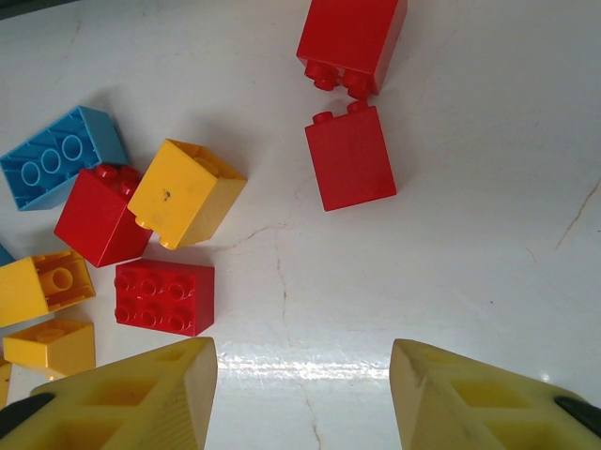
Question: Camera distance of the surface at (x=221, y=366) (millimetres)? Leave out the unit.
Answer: 201

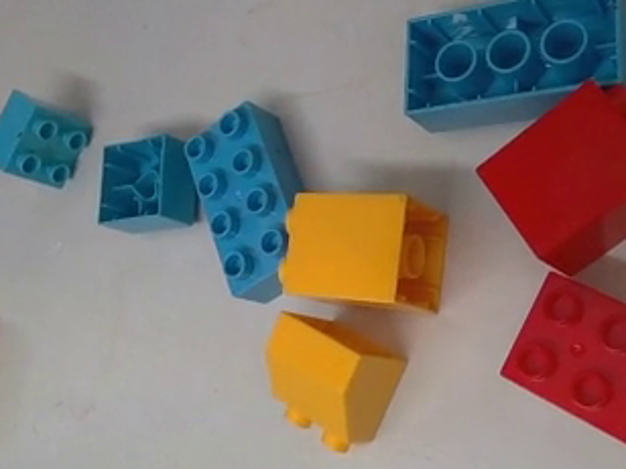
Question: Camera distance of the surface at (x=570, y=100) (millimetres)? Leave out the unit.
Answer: 208

